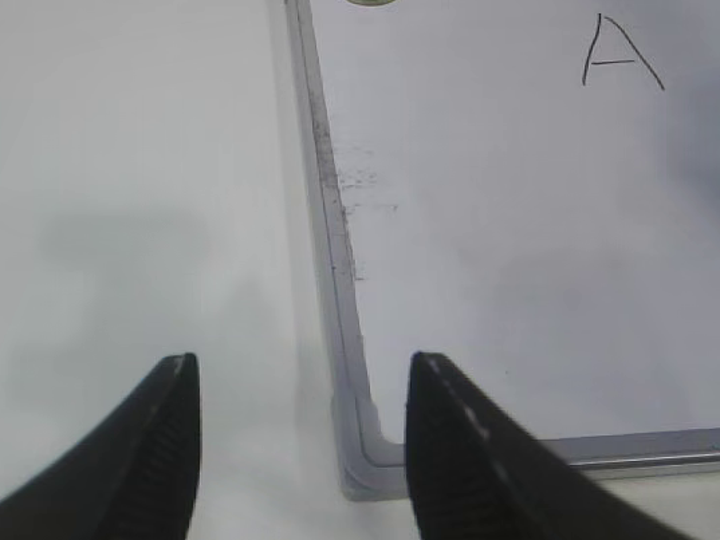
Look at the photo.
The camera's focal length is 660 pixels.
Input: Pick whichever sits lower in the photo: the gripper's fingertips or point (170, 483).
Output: In the photo, point (170, 483) appears lower than the gripper's fingertips.
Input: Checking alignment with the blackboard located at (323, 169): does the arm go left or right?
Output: My answer: right.
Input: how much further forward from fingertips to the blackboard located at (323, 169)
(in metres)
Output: 0.294 m.
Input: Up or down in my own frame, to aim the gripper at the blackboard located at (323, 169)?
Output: The gripper should go down.
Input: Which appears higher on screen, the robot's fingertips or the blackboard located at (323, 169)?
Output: The blackboard located at (323, 169) is higher in the picture.
